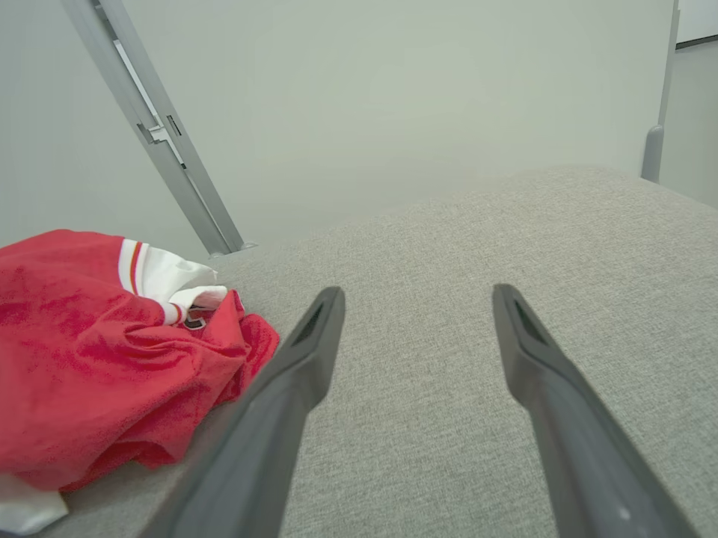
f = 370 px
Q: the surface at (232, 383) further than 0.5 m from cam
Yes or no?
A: No
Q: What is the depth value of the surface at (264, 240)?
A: About 0.791 m
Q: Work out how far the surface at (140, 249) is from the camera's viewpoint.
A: About 0.300 m
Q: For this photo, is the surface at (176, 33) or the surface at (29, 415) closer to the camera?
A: The surface at (29, 415)
